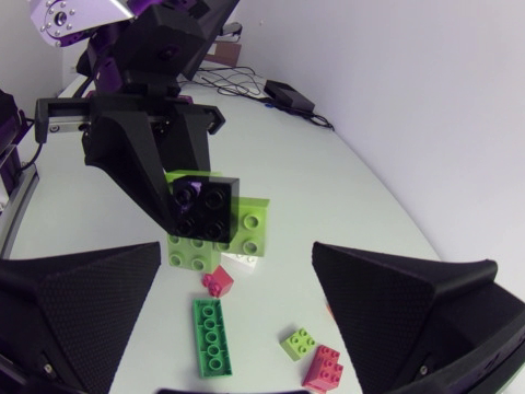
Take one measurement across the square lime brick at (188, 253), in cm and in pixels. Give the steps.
Actual size ≈ 3.2 cm
Edges: (168, 250), (219, 259)
Apparent size = √((219 − 168)² + (259 − 250)²) = 52 px
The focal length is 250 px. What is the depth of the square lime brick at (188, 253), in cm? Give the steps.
Distance from the camera = focal length × actual size ÷ apparent size = 250 × 3.2 ÷ 52 = 15.4 cm
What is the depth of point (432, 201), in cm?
52.7
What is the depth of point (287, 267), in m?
0.36
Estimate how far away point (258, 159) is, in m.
0.58
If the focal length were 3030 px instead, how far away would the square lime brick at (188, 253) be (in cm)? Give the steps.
Distance from the camera = focal length × actual size ÷ apparent size = 3030 × 3.2 ÷ 52 = 186.5 cm
